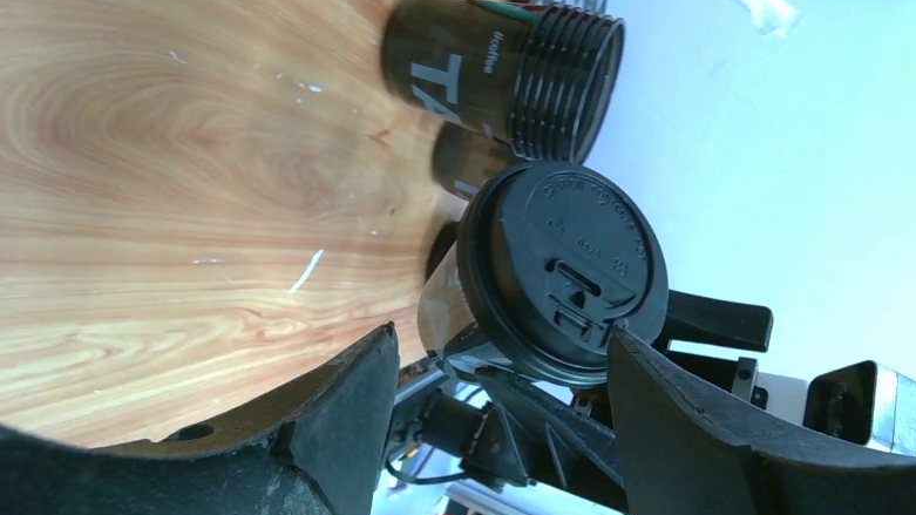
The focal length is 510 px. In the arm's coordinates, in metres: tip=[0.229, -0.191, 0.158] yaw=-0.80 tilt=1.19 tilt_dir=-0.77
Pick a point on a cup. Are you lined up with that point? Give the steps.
Cup: at (506, 65)
Spot straight below the gripper: (123, 199)
Gap right in the image: about 0.161 m
Gap up in the image: about -0.005 m (measured parallel to the ground, though from here the point appears above the landing spot)
Image right, in the arm's axes = (cos(yaw), sin(yaw)) = (cos(-0.80), sin(-0.80)) = (0.697, -0.717)
Image up, in the arm's axes = (-sin(yaw), cos(yaw)) = (0.717, 0.697)
Move = gap right * image right + gap up * image up = 0.161 * (0.697, -0.717) + (-0.005) * (0.717, 0.697) = (0.109, -0.119) m
New position = tip + move = (0.229, -0.191) + (0.109, -0.119) = (0.338, -0.310) m
Distance to move = sqrt(0.109^2 + (-0.119)^2) = 0.161 m
Lined up (within 0.02 m)? 0.161 >= 0.02, so no
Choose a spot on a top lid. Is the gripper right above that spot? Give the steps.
Top lid: at (557, 246)
Spot straight below the gripper: (123, 199)
Gap right in the image: about 0.048 m
Gap up in the image: about -0.009 m
Image right, in the arm's axes = (cos(yaw), sin(yaw)) = (cos(-0.80), sin(-0.80)) = (0.697, -0.717)
Image up, in the arm's axes = (-sin(yaw), cos(yaw)) = (0.717, 0.697)
Move = gap right * image right + gap up * image up = 0.048 * (0.697, -0.717) + (-0.009) * (0.717, 0.697) = (0.027, -0.041) m
New position = tip + move = (0.229, -0.191) + (0.027, -0.041) = (0.256, -0.232) m
Distance to move = sqrt(0.027^2 + (-0.041)^2) = 0.049 m
Lined up (within 0.02 m)? 0.049 >= 0.02, so no
